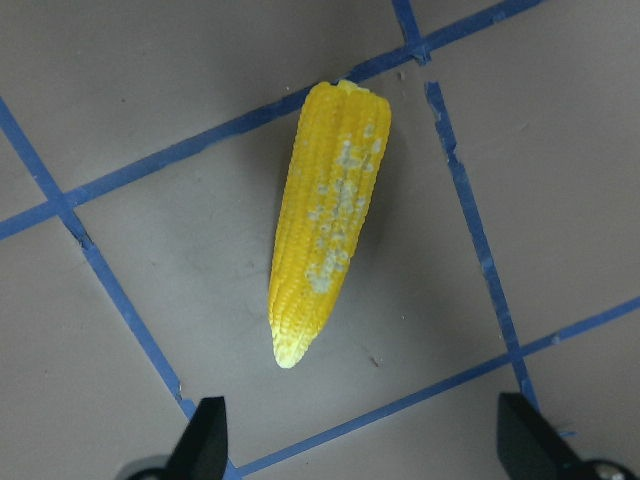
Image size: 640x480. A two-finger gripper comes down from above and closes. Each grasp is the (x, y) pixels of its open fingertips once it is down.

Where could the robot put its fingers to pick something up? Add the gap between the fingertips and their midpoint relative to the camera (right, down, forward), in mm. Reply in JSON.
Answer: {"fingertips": [[258, 222], [366, 243]], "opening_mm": 69, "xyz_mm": [-6, -5, 291]}

